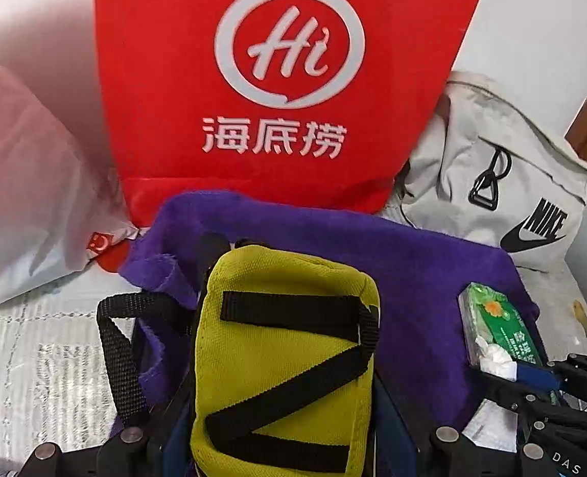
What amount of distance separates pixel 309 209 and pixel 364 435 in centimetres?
17.9

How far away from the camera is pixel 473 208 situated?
0.861 ft

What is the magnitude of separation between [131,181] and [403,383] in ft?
0.81

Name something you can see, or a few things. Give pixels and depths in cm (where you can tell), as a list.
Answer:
- purple towel (422,306): 24.3 cm
- green packet (498,325): 21.2 cm
- yellow mesh pouch (288,387)
- red paper bag (284,75): 17.0 cm

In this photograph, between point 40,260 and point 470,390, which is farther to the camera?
point 470,390

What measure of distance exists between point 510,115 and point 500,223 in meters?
0.11

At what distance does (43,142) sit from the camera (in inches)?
5.72

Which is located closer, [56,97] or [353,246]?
[56,97]

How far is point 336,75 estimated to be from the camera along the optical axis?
0.571 ft

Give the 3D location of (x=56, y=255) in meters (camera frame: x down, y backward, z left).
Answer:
(0.004, -0.173, 0.163)

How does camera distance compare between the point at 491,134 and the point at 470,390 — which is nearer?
the point at 470,390

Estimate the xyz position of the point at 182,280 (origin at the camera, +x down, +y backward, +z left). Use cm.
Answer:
(2.3, -17.4, 6.4)

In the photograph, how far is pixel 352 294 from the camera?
0.11 meters

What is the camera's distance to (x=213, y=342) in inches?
3.74

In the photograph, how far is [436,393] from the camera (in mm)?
192

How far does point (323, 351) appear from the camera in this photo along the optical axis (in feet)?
0.33

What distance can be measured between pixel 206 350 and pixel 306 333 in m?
0.03

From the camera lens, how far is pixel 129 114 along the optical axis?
16.9 centimetres
